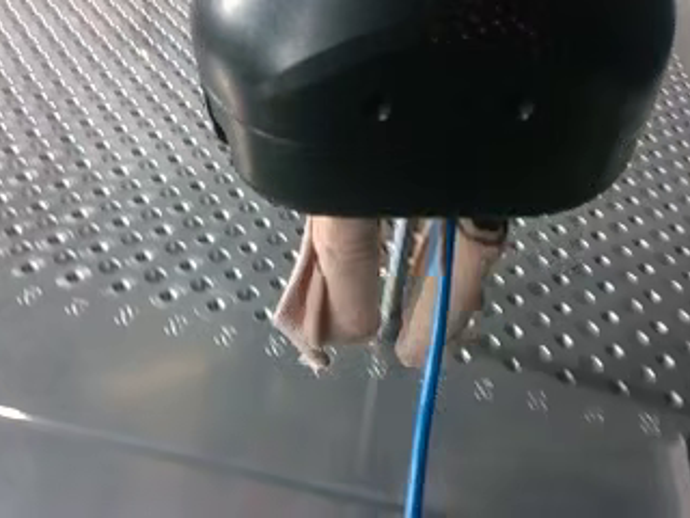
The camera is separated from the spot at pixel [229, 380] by 24cm.
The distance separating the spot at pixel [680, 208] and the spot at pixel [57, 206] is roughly 32cm.
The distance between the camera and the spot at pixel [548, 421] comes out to 23cm.
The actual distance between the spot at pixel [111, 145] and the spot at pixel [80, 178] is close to 3cm.
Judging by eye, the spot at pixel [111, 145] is 36cm from the camera.
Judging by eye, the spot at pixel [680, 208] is 35cm from the camera.
